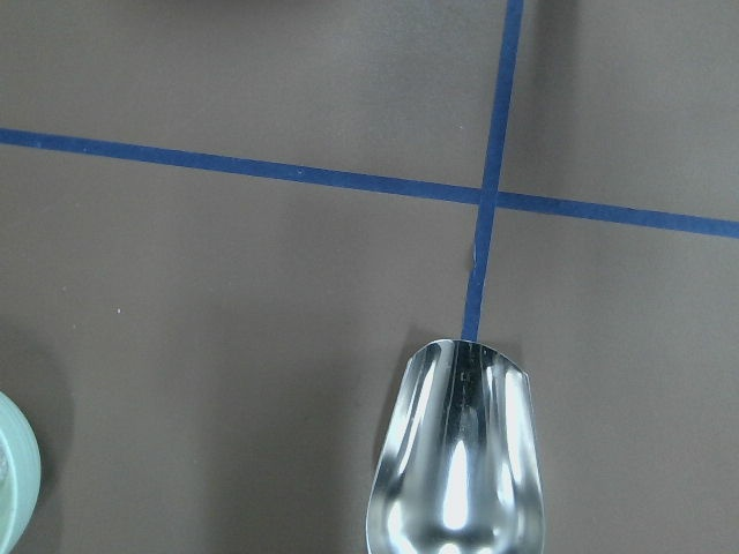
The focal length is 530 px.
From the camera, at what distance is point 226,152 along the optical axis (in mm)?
340

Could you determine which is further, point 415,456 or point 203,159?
point 203,159

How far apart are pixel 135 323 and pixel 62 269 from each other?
0.059m

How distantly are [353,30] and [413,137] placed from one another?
79 mm

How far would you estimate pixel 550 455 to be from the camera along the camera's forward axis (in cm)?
32.8

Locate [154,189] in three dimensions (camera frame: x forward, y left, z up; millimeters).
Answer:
(341, 139, 55)

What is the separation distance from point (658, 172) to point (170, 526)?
1.236ft

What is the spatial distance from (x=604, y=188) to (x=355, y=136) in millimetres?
158

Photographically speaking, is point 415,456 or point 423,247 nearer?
point 415,456

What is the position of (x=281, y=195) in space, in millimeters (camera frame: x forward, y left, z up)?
(338, 57, 50)

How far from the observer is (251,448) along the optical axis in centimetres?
33.5

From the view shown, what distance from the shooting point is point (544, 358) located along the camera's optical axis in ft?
1.081

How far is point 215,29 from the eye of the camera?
34.2 cm

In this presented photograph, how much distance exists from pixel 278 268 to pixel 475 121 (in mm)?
154

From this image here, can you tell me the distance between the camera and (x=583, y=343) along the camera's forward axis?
1.078 feet

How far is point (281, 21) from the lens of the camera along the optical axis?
340 mm

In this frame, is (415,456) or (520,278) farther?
(520,278)

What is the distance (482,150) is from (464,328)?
0.366 feet

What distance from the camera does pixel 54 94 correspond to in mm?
345

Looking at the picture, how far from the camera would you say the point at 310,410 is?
0.335 m

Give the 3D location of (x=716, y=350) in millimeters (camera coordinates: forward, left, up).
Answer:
(326, -212, -46)
